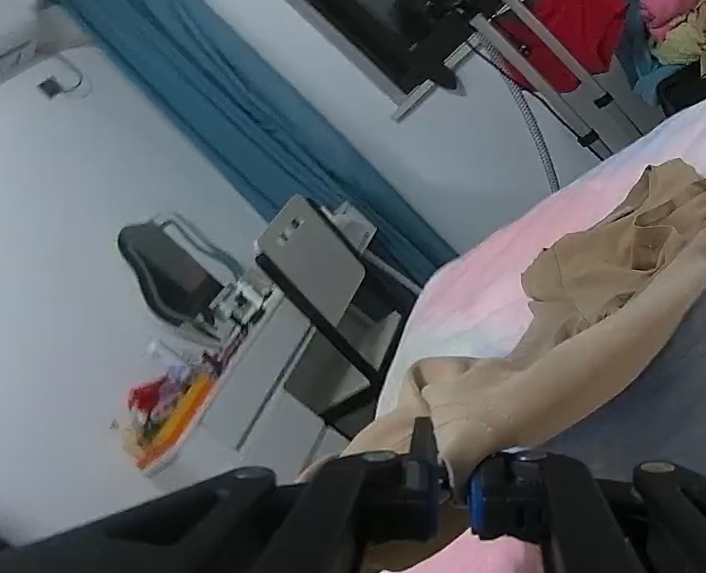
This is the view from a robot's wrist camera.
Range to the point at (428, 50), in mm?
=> around 1882 mm
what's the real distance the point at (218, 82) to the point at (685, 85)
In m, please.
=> around 1.607 m
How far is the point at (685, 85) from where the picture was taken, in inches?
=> around 45.8 in
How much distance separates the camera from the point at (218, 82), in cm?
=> around 208.5 cm
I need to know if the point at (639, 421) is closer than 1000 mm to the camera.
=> yep
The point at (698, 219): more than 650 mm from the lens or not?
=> nope
